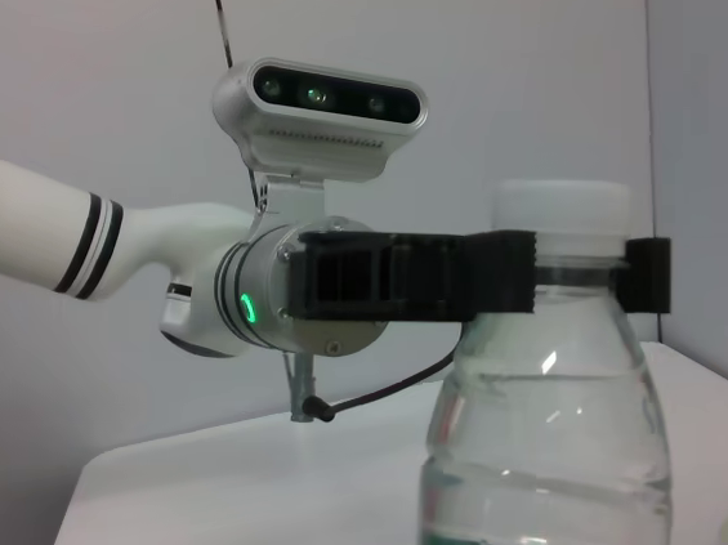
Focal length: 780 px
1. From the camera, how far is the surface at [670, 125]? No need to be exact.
75 cm
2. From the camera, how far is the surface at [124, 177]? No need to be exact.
71 cm
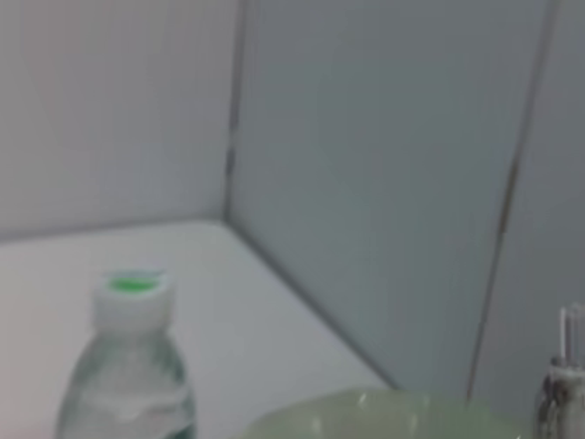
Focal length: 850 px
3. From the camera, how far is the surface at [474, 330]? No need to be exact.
53 cm
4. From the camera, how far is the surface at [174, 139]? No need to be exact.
81 cm
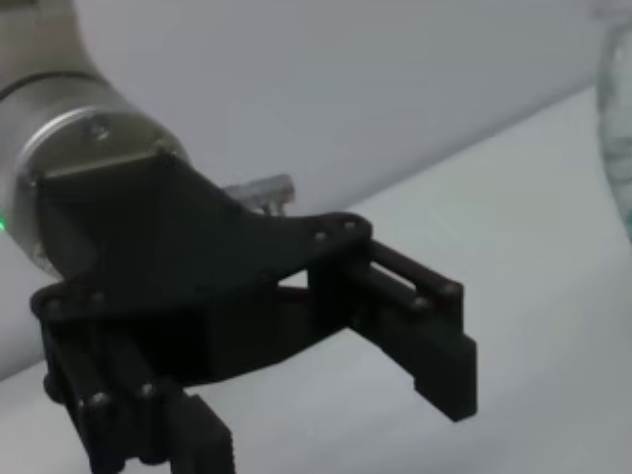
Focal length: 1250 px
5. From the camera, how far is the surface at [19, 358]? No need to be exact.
81 cm
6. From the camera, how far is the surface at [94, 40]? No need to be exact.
78 cm
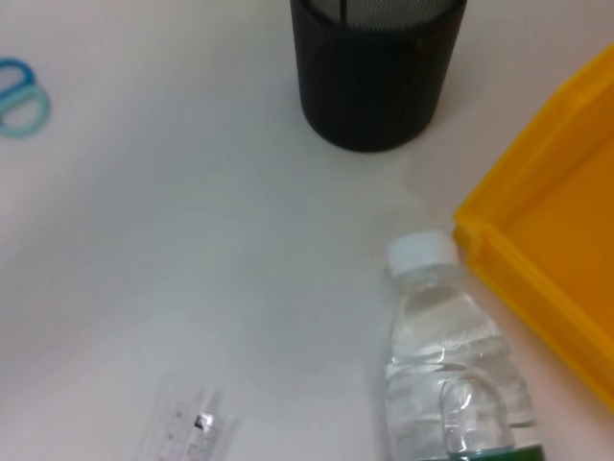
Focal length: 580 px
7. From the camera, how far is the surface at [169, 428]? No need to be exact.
27 cm
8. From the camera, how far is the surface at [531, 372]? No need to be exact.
28 cm
